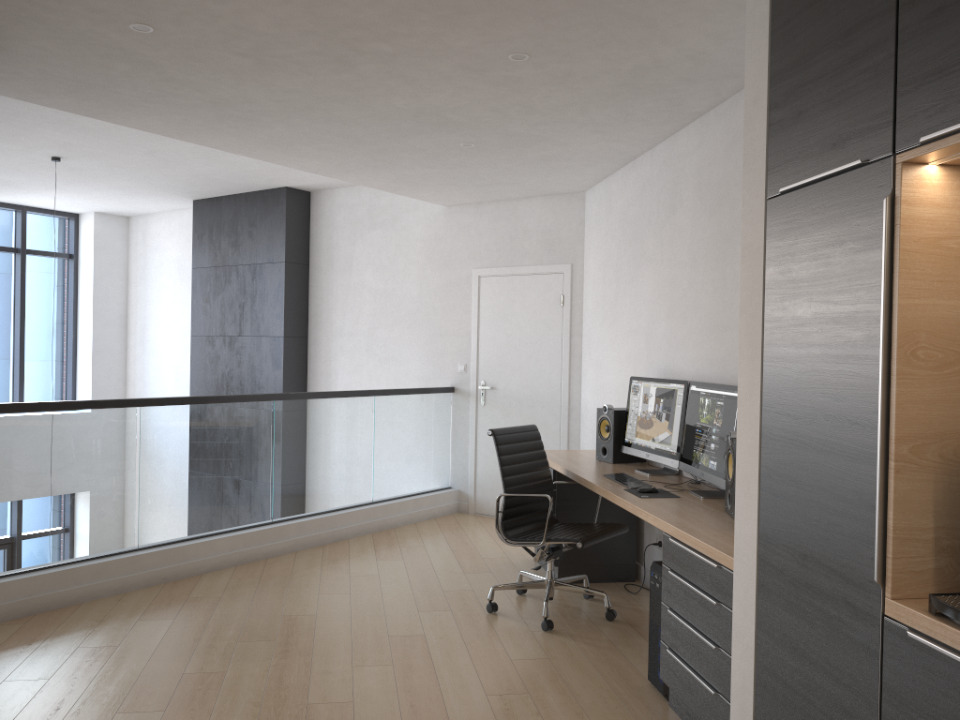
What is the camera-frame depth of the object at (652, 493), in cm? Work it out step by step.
Opposite edges: (625, 490), (679, 496)
Physical size parallel to the image plane: about 26.1 cm
Apparent size = sqrt((679 - 625)^2 + (496 - 490)^2) = 54 px
Focal length: about 830 px
Distance = focal length * physical size / apparent size = 830 * 26.1 / 54 = 401.2 cm
